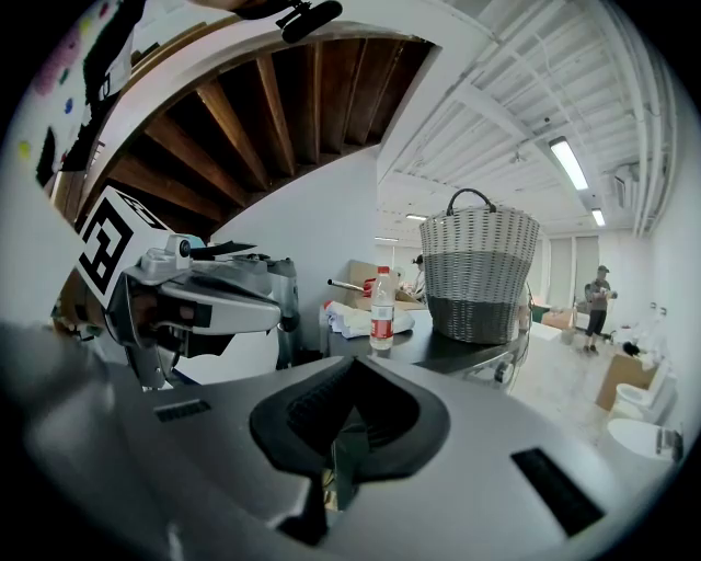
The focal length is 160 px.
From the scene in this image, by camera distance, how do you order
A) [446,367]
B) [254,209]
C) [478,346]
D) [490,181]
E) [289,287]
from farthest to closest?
[490,181], [254,209], [289,287], [478,346], [446,367]

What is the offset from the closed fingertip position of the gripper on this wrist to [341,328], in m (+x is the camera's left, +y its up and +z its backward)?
(0.037, -0.122, -0.435)

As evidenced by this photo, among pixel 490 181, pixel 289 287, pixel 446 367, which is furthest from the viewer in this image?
pixel 490 181

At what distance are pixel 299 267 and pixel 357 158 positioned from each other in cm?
140.5

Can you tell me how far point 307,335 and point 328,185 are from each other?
166.3 centimetres

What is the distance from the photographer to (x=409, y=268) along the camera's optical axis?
18.661ft

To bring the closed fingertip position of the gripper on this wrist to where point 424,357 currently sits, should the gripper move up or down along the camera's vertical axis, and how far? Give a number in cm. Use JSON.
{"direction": "down", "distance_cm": 15.6}

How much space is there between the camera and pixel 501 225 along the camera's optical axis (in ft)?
1.177

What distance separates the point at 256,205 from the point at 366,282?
4.406ft

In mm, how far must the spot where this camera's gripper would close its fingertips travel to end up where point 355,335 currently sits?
418

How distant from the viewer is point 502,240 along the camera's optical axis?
367 mm

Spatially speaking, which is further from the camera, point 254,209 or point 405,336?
point 254,209

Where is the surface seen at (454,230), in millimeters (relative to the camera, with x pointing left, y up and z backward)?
(-303, 140, -448)

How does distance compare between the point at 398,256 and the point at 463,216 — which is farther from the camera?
the point at 398,256

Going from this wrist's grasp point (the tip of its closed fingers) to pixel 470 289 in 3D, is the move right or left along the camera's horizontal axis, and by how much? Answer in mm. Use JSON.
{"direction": "right", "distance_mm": 358}

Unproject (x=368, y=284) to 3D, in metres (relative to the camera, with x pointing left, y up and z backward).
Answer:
(-0.106, -0.057, -1.213)

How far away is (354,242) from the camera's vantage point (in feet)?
5.800

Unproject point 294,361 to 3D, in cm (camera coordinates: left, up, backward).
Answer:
(47.6, -66.9, -117.9)

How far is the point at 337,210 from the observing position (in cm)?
168.1

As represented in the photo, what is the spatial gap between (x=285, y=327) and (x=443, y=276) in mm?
1027

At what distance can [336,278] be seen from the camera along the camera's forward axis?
176.4 cm

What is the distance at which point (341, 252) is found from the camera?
1744 millimetres

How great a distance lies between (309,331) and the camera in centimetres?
176.0

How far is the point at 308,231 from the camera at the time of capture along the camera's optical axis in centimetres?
163.1

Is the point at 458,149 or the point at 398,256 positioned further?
the point at 398,256

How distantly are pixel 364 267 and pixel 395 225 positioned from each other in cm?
370.0

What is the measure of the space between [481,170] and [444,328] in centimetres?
271.1
